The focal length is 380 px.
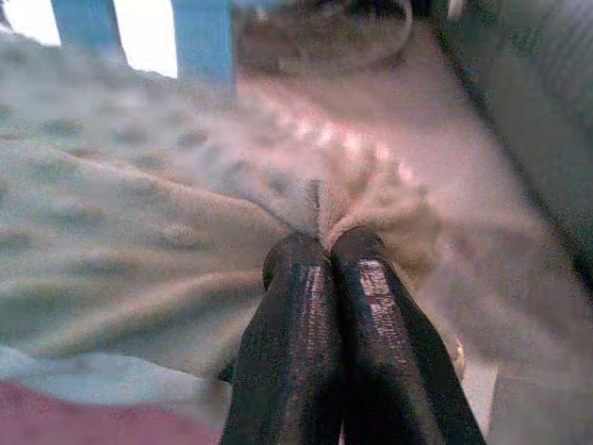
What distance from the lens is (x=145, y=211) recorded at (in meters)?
0.113

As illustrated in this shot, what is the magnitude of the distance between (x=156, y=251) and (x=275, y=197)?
0.037 m

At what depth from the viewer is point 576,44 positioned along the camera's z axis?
0.571 m

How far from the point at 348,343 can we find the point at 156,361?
0.055 m

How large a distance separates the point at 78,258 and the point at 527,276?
0.763 meters

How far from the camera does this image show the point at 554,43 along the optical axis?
618mm

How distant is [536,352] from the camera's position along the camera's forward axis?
23.53 inches

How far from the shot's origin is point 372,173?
0.448 ft

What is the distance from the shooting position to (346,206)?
0.113 m

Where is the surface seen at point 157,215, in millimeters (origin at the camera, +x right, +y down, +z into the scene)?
(-40, -2, 112)

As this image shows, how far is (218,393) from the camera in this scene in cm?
9.0

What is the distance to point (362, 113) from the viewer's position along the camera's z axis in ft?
3.355

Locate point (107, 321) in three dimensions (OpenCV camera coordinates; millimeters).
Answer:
(-47, 25, 96)

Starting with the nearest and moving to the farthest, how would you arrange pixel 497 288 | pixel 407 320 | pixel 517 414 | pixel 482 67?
pixel 407 320 < pixel 517 414 < pixel 497 288 < pixel 482 67

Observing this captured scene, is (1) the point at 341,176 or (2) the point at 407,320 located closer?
(2) the point at 407,320

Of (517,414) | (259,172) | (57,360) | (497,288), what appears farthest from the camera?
(497,288)

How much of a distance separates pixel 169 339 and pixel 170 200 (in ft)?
0.133

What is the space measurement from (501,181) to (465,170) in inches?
3.18

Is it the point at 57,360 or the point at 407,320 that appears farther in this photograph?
the point at 57,360

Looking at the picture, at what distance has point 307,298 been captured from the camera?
0.213 ft

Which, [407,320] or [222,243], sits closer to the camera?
[407,320]

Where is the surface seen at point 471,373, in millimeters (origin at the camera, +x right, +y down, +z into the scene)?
(261, 225, 573)

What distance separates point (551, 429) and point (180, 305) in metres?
0.630
